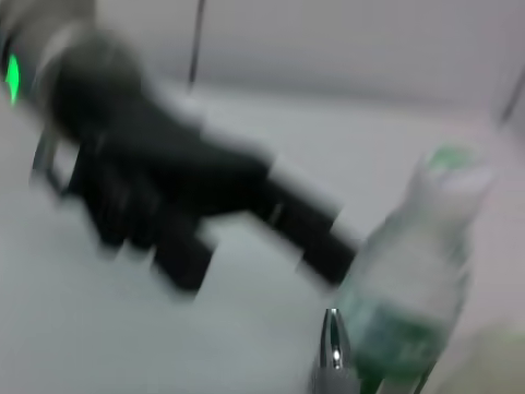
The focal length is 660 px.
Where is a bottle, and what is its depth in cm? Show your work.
Pixel: (402, 294)
Edge pixels: (354, 263), (457, 318)
Span in pixels = √((457 − 354)² + (318 − 263)²) = 117 px
True span ≈ 5.4 cm
Depth = focal length × true span / span in pixels = 660 × 5.4 / 117 = 30.5 cm
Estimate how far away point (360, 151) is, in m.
0.651
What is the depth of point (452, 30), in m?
0.705
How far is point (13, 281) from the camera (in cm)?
46.3
